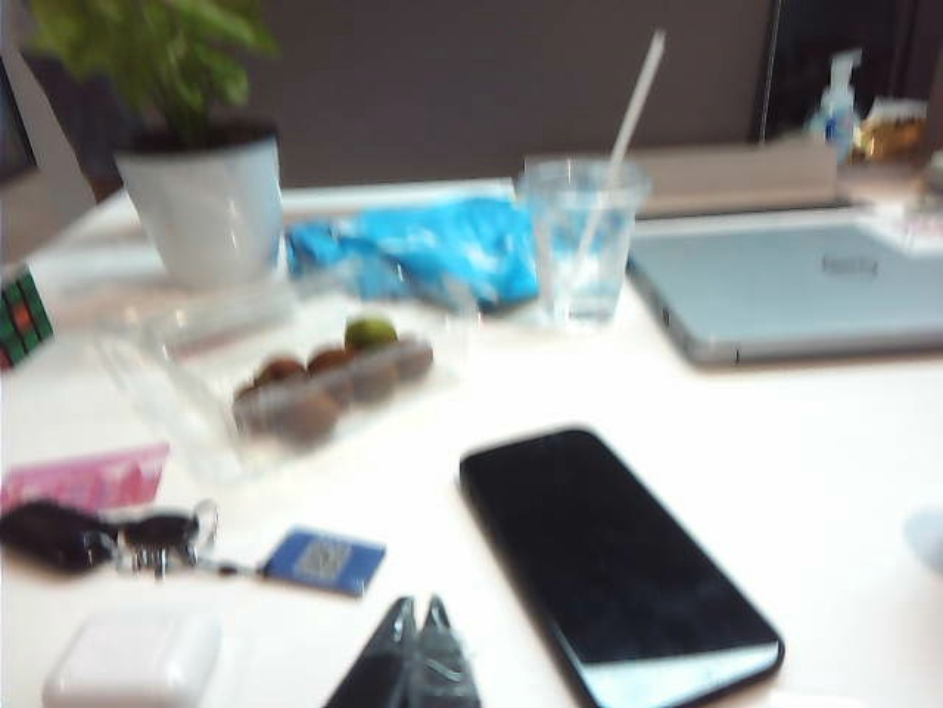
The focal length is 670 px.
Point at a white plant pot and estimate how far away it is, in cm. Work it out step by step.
Location: (208, 205)
Edge pixels: (196, 150), (212, 286)
Apparent span = √((212 − 196)² + (286 − 150)²) = 137 px
Actual span ≈ 11.9 cm
Distance from the camera = focal length × actual span / apparent span = 670 × 11.9 / 137 = 58.2 cm
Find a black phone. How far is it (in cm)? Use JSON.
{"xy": [650, 627], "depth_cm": 26.1}
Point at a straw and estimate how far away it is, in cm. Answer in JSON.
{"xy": [656, 47], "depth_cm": 49.0}
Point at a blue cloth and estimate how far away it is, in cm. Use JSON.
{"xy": [473, 242], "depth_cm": 59.4}
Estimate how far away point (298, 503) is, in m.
0.344
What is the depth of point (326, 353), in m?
0.429
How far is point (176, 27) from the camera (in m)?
0.476
